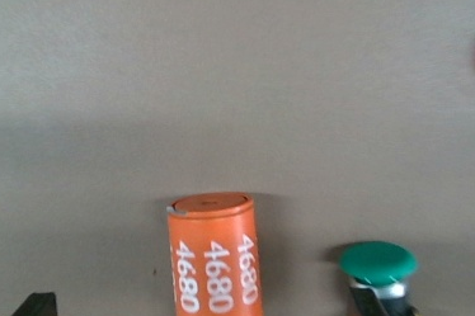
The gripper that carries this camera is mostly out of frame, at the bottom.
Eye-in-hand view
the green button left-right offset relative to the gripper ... Right by 8.1 centimeters
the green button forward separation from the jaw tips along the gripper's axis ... 8.6 centimeters
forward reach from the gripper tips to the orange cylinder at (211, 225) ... 7.8 centimeters
